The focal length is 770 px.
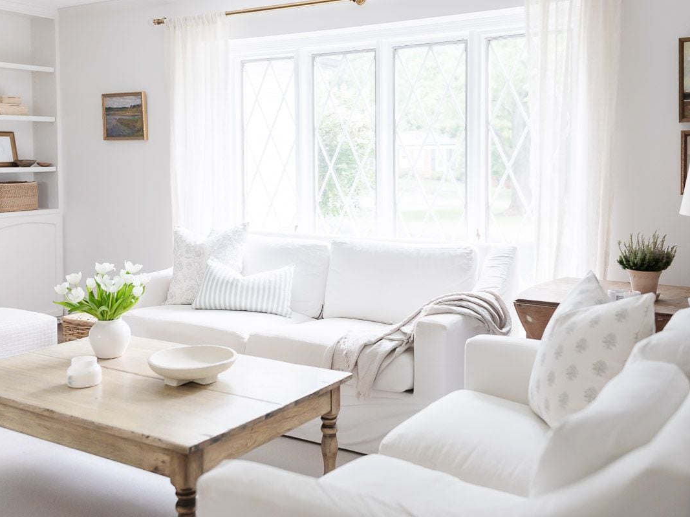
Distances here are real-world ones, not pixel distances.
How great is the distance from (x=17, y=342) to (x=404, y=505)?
117 inches

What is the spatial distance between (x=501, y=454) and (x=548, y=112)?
224 cm

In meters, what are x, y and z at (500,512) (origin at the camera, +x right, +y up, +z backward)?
(0.26, -0.43, -1.31)

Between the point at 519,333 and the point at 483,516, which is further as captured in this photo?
the point at 519,333

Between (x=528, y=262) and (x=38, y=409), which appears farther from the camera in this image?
(x=528, y=262)

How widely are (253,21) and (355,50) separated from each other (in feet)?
2.33

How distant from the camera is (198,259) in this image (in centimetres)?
436

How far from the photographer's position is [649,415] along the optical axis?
4.30ft

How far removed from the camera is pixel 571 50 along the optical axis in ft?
12.2

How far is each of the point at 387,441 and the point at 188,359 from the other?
0.92 meters

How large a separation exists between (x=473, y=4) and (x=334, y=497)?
3.32m

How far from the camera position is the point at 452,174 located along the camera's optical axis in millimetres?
4423

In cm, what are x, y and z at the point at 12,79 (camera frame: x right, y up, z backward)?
(-254, 137, -581)

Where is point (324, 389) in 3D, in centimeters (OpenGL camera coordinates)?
(-7, -46, -269)

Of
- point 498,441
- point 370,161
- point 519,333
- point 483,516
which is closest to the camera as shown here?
point 483,516

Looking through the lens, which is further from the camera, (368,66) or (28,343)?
(368,66)

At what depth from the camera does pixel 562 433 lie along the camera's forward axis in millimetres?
1278

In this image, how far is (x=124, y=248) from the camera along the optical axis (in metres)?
5.61

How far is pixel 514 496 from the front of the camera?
71.2 inches

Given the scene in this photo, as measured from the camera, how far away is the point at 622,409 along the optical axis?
1.30m

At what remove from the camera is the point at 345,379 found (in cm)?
282

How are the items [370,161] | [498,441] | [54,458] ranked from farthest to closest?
[370,161] > [54,458] > [498,441]

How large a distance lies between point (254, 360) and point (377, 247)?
1.19 meters
